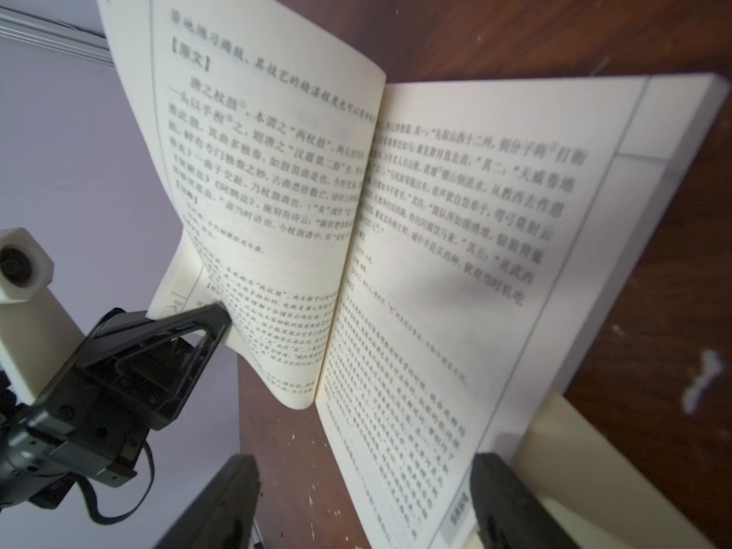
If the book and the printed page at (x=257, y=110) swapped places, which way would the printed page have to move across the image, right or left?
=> right
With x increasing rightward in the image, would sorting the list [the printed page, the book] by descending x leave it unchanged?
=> no
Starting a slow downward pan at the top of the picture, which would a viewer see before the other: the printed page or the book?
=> the printed page
